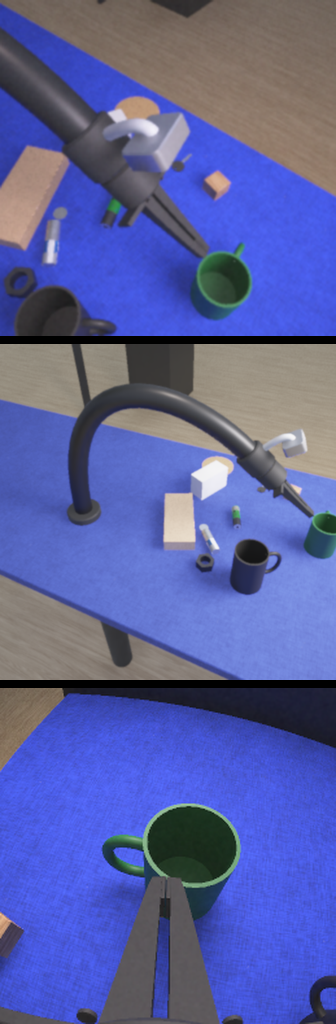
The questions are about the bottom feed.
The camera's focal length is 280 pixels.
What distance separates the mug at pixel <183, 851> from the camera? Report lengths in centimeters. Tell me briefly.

The depth of the mug at pixel <183, 851> is 27.6 centimeters.

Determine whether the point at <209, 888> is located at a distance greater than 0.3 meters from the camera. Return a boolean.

false

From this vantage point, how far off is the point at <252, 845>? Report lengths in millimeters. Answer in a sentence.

The camera is separated from the point at <252, 845> by 301 millimeters.

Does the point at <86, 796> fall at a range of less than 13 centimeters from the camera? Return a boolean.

false

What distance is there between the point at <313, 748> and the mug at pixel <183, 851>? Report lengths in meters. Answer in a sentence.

The actual distance between the point at <313, 748> and the mug at pixel <183, 851> is close to 0.315 meters.

